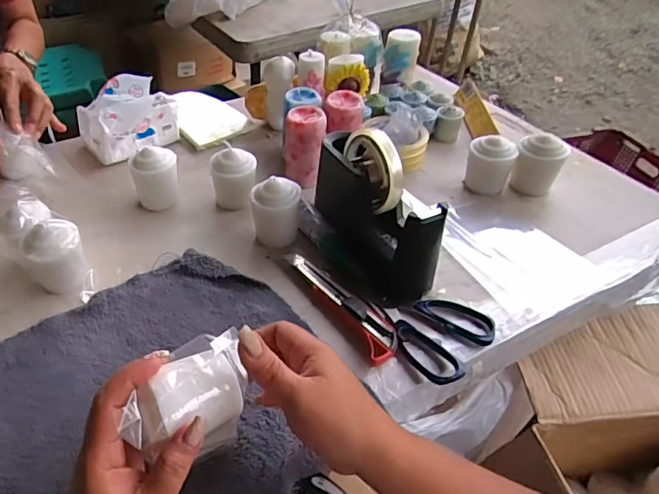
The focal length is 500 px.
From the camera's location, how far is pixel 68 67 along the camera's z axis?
5.055 feet

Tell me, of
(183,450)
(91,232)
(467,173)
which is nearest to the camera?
(183,450)

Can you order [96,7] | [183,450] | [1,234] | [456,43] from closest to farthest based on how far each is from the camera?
[183,450] → [1,234] → [96,7] → [456,43]

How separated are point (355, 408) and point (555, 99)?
2.702 metres

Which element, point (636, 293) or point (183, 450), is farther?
point (636, 293)

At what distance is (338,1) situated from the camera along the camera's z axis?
768mm

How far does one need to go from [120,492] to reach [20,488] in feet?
0.467

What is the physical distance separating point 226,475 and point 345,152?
13.70 inches

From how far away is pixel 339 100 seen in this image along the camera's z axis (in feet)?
2.207

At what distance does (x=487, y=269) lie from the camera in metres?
0.578

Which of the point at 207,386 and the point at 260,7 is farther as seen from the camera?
the point at 260,7

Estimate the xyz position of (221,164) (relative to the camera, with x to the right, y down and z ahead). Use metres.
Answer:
(-0.132, -0.100, 0.601)

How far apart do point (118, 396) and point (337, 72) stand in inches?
23.13

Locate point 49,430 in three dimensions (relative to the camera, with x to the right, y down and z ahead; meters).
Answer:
(-0.231, 0.152, 0.387)

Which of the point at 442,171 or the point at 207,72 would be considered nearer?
the point at 442,171

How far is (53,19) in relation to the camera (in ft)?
5.704

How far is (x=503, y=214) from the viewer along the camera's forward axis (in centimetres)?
68.0

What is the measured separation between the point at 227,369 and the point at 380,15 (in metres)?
1.197

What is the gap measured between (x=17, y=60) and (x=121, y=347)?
0.509 m

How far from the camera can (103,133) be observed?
658 mm

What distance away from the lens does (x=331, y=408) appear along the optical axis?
30.9 cm

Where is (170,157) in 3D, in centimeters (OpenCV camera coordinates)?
(-19.7, -11.1, 60.3)

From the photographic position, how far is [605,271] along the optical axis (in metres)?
0.585
